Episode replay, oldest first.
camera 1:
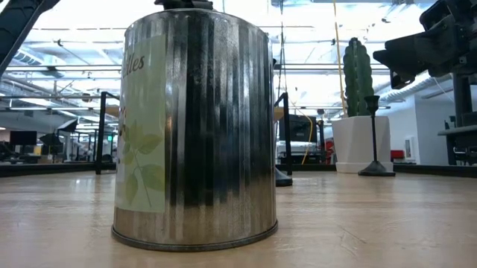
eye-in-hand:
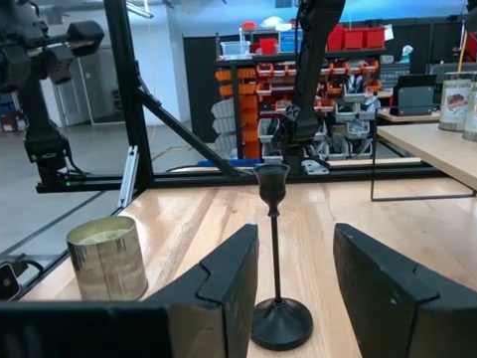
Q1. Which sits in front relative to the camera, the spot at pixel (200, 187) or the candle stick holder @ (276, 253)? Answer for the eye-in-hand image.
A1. The candle stick holder @ (276, 253)

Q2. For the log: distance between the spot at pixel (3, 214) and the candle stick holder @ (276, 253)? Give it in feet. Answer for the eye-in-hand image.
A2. 11.2 ft

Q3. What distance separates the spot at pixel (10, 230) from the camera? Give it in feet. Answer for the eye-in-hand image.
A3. 8.7 ft

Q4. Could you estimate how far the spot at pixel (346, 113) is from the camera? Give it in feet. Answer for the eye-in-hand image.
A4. 7.3 ft

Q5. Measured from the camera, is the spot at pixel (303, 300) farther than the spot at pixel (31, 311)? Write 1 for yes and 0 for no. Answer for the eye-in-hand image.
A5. 1

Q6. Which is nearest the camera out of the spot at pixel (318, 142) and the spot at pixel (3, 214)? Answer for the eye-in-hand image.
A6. The spot at pixel (318, 142)

